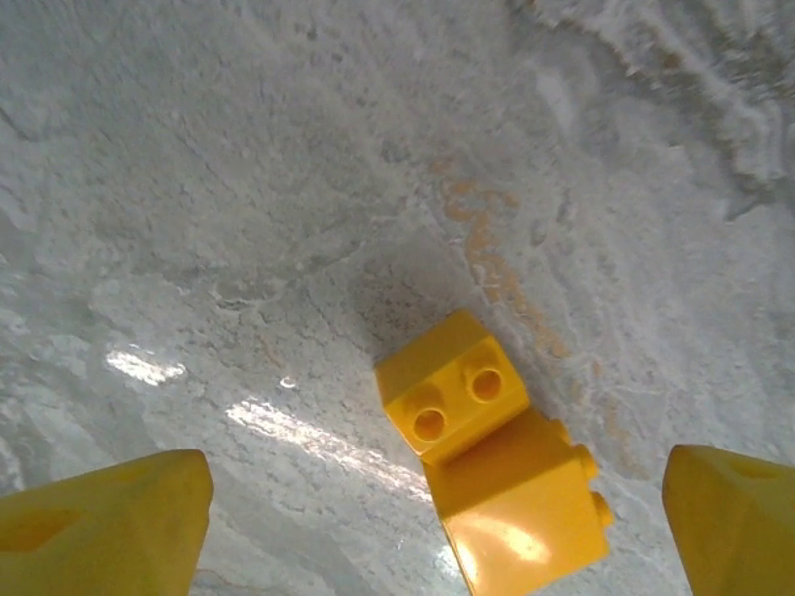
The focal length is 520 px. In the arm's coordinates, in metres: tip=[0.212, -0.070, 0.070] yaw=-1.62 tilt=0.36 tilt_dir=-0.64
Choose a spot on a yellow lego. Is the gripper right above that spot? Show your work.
Yellow lego: pixel (451, 386)
Where the gripper would land: (409, 415)
Offset right in the picture: about 0.011 m
Offset up in the picture: about 0.006 m
Picture right, in the arm's axes = (cos(yaw), sin(yaw)) = (cos(-1.62), sin(-1.62)) = (-0.049, -0.999)
Picture up, in the arm's axes = (-sin(yaw), cos(yaw)) = (0.999, -0.049)
Move = offset right * picture right + offset up * picture up = 0.011 * (-0.049, -0.999) + 0.006 * (0.999, -0.049) = (0.005, -0.011) m
Goal = tip + move = (0.212, -0.070) + (0.005, -0.011) = (0.217, -0.081) m
Length of the move = sqrt(0.005^2 + (-0.011)^2) = 0.012 m
Lined up (within 0.02 m)? 0.012 < 0.02, so yes
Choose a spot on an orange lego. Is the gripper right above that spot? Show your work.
Orange lego: pixel (523, 520)
Where the gripper would land: (409, 415)
Offset right in the picture: about 0.029 m
Offset up in the picture: about -0.031 m
Picture right, in the arm's axes = (cos(yaw), sin(yaw)) = (cos(-1.62), sin(-1.62)) = (-0.049, -0.999)
Picture up, in the arm's axes = (-sin(yaw), cos(yaw)) = (0.999, -0.049)
Move = offset right * picture right + offset up * picture up = 0.029 * (-0.049, -0.999) + (-0.031) * (0.999, -0.049) = (-0.032, -0.027) m
Goal = tip + move = (0.212, -0.070) + (-0.032, -0.027) = (0.180, -0.097) m
Length of the move = sqrt((-0.032)^2 + (-0.027)^2) = 0.042 m
Lined up (within 0.02 m)? 0.042 >= 0.02, so no
